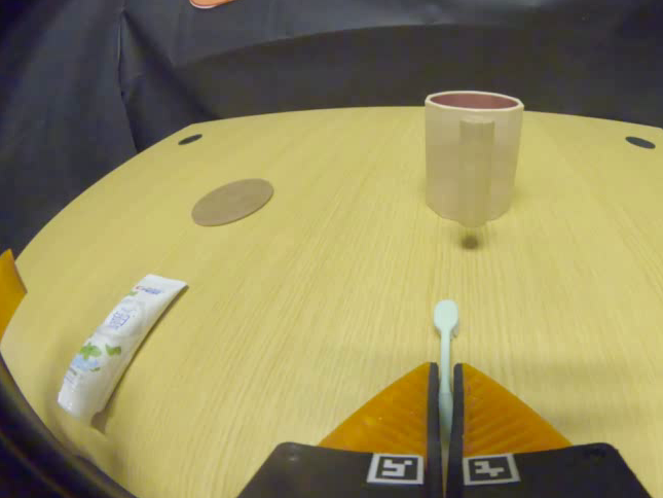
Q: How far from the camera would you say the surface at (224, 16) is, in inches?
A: approximately 19.1 in
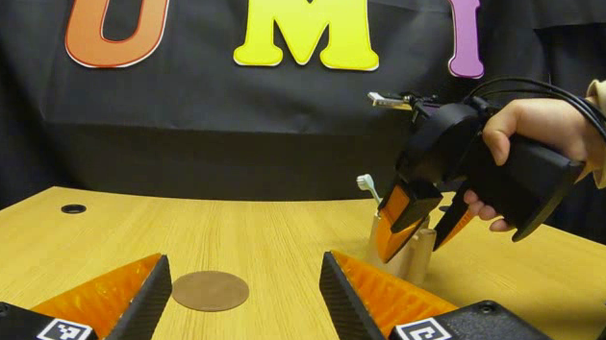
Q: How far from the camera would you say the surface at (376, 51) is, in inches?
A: approximately 27.2 in
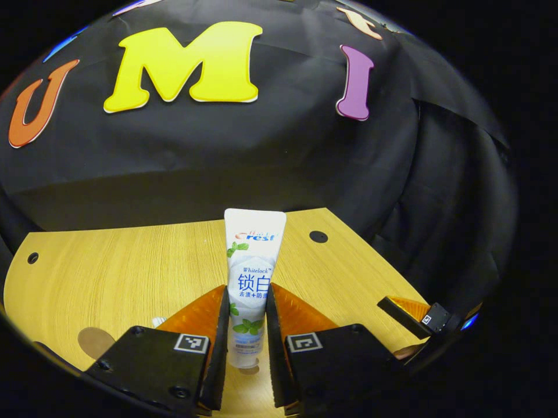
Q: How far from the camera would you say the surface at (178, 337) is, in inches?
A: approximately 2.2 in
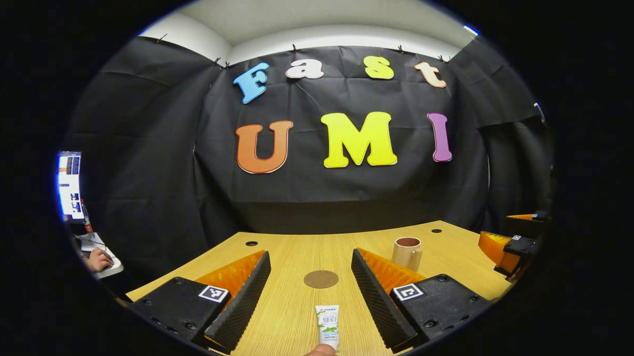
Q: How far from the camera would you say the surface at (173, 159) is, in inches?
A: approximately 21.5 in
